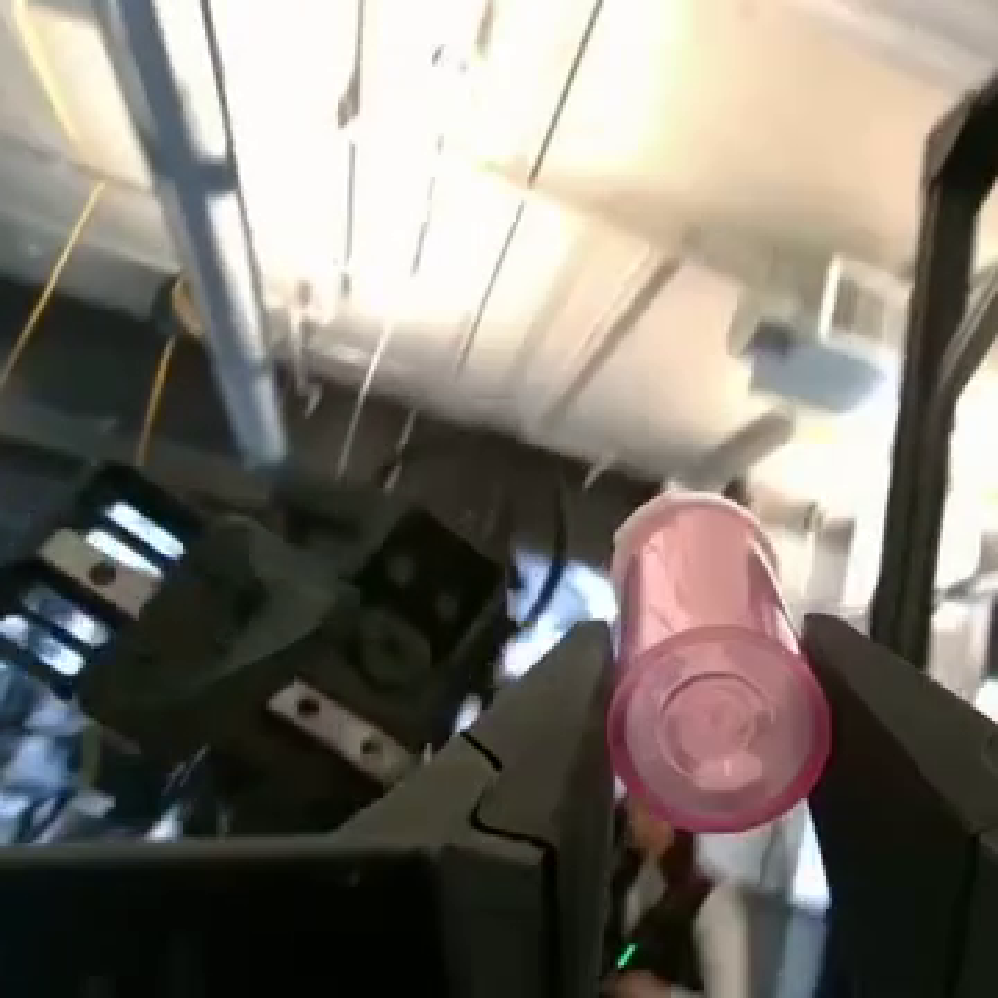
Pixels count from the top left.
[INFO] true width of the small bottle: 0.7 inches
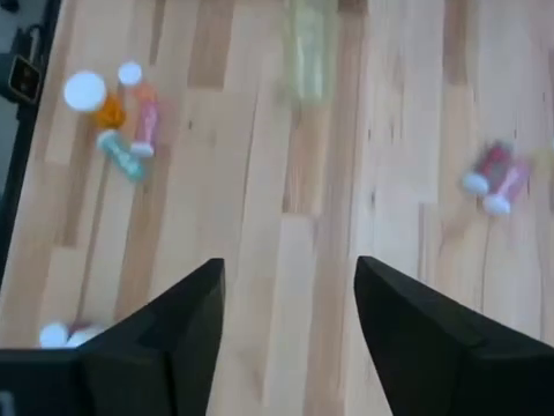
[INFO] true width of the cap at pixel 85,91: 1.9 inches
